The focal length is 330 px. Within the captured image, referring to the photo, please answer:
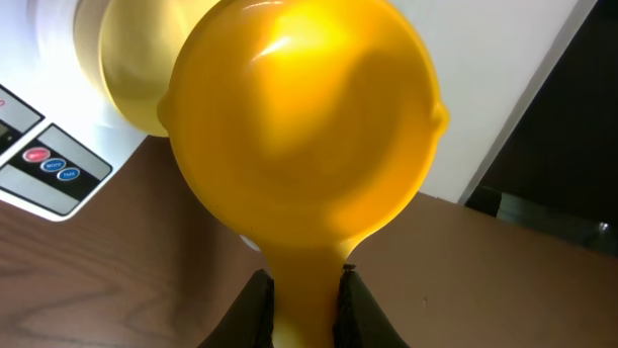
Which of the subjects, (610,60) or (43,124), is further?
(610,60)

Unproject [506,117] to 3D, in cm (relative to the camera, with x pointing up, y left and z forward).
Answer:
(11.0, -38.6, 63.7)

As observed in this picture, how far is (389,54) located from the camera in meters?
0.09

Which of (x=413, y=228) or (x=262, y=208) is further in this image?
(x=413, y=228)

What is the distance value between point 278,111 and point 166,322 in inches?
19.53

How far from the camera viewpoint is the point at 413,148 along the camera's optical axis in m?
0.08

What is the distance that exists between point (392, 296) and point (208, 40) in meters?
0.89

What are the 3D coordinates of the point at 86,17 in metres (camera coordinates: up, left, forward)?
(0.091, 0.130, 0.190)

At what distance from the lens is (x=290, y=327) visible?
3.25 inches

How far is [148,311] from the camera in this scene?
43.7cm

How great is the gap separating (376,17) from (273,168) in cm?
5.0

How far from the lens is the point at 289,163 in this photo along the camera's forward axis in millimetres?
99

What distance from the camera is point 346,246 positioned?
0.08m

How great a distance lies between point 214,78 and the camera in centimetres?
9.2

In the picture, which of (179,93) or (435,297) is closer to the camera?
(179,93)

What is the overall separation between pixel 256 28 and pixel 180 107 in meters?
0.03

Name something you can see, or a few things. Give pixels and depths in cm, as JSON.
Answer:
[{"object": "scoop", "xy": [302, 124], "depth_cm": 10.0}]

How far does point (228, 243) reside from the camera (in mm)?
568
